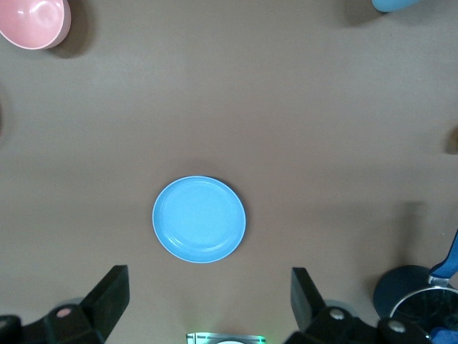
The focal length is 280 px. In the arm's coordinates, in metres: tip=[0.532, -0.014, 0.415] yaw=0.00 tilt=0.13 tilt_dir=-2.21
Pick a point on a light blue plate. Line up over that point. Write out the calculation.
Light blue plate: at (199, 220)
Going straight down, the gripper lands at: (238, 158)
Error right in the image ≈ -0.086 m
Error up in the image ≈ -0.136 m
Image right, in the arm's axes = (cos(yaw), sin(yaw)) = (cos(0.00), sin(0.00)) = (1.000, 0.000)
Image up, in the arm's axes = (-sin(yaw), cos(yaw)) = (0.000, 1.000)
Move = error right * image right + error up * image up = -0.086 * (1.000, 0.000) + (-0.136) * (0.000, 1.000) = (-0.086, -0.136) m
Goal = tip + move = (0.532, -0.014) + (-0.086, -0.136) = (0.446, -0.150) m
Distance to move = sqrt((-0.086)^2 + (-0.136)^2) = 0.161 m
Already lined up (within 0.02 m)? 0.161 >= 0.02, so no
